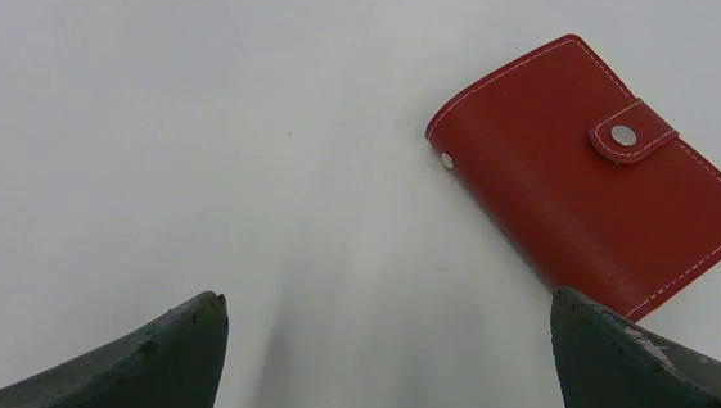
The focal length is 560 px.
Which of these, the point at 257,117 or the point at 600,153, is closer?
the point at 600,153

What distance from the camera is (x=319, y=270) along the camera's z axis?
208mm

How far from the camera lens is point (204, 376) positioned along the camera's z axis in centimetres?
13.0

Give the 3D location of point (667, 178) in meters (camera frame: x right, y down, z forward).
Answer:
(0.108, -0.009, 0.188)

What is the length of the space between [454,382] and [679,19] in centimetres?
21.1

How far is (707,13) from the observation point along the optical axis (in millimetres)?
266

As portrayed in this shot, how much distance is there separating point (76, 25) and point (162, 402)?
0.762 ft

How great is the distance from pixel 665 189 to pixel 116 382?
17.8 cm

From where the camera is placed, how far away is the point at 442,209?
21.8cm

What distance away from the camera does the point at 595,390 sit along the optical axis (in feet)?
0.364

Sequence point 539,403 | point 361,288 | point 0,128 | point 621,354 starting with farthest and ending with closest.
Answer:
point 0,128 → point 361,288 → point 539,403 → point 621,354

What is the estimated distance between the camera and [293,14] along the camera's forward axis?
0.276 meters

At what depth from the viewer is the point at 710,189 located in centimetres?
18.6

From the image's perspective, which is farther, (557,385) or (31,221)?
(31,221)

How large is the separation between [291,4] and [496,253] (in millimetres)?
161

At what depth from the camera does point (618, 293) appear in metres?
0.173

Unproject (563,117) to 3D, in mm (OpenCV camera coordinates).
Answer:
(76, -32, 204)

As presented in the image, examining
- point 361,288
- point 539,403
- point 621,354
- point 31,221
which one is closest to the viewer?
point 621,354

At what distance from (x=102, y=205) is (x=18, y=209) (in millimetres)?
33

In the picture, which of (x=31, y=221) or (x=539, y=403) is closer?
(x=539, y=403)

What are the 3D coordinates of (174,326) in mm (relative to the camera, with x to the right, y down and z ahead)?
(-39, 26, 117)

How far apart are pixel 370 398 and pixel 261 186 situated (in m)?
0.095

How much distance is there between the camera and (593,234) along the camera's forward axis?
18.2cm
